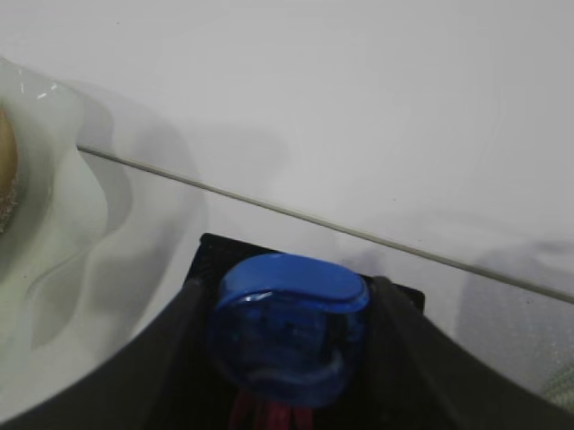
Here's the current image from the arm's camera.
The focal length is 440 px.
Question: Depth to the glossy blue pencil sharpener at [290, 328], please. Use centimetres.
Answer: ~10.2 centimetres.

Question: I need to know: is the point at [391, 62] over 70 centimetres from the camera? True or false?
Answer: False.

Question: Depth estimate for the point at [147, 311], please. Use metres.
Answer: ~0.236 metres.

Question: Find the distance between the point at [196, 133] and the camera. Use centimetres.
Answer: ~29.6 centimetres.

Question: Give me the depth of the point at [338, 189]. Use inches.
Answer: ~10.9 inches.

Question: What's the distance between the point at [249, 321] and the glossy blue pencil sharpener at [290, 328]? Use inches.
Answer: ~0.4 inches.

